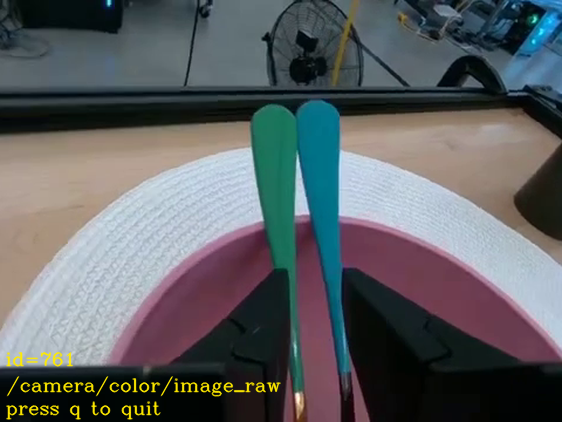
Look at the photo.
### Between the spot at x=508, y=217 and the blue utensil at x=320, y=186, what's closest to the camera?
It looks like the blue utensil at x=320, y=186 is nearer.

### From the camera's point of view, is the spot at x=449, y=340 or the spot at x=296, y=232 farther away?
It would be the spot at x=296, y=232.

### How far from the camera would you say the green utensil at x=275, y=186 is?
It's about 13.1 cm away.

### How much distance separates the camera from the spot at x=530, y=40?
That's 434.5 cm.

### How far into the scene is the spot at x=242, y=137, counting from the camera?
29.5 cm or so.

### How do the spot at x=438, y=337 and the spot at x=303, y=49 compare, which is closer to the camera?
Pretty sure it's the spot at x=438, y=337.

